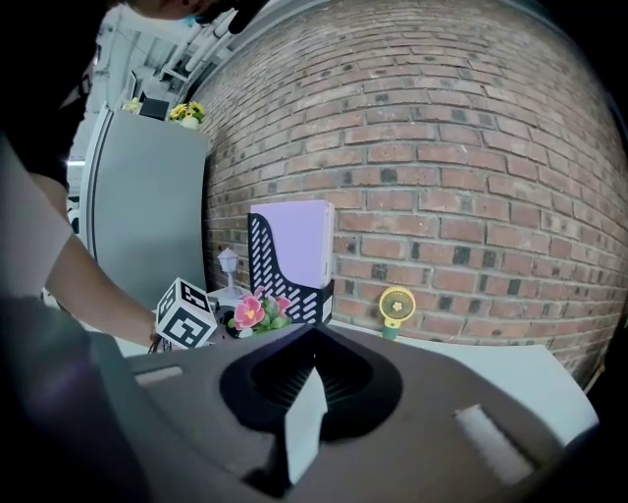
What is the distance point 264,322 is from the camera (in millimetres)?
228

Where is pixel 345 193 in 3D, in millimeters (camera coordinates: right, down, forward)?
(82, -150, 371)

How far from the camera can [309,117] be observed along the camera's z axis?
38.4cm

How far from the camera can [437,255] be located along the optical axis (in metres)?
0.289

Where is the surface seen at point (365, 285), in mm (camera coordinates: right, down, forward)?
(135, 93, 377)

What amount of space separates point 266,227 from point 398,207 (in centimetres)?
34.1

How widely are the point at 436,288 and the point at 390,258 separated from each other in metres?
0.138

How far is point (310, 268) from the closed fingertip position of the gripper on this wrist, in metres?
0.245

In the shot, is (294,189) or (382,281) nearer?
(382,281)

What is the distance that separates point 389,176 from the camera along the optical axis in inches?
12.45

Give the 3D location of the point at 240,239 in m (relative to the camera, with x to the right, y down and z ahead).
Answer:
(-0.313, -0.047, 0.594)

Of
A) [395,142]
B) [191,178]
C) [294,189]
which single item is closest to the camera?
[395,142]

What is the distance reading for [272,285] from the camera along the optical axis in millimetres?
412

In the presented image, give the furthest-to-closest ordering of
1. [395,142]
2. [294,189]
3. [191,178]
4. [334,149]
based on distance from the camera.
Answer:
[191,178], [294,189], [334,149], [395,142]

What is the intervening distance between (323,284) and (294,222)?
6.47 inches

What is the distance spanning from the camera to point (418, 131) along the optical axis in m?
0.262

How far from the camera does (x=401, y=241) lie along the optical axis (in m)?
0.324

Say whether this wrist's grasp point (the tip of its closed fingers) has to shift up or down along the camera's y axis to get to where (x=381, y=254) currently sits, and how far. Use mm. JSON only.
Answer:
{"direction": "up", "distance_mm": 42}

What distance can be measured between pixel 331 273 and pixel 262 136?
57.5cm

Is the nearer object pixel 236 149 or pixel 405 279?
pixel 405 279

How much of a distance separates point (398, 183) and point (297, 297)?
0.378 meters

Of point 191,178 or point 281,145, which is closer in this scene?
point 281,145

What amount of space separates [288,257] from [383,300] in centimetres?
24.6

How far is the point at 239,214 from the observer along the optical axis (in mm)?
582

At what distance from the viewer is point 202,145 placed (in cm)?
55.3

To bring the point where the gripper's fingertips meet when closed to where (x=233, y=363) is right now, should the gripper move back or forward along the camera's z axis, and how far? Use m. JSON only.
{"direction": "back", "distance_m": 0.056}

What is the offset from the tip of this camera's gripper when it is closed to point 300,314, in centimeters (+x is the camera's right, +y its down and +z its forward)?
(-3.0, 11.8, 27.0)
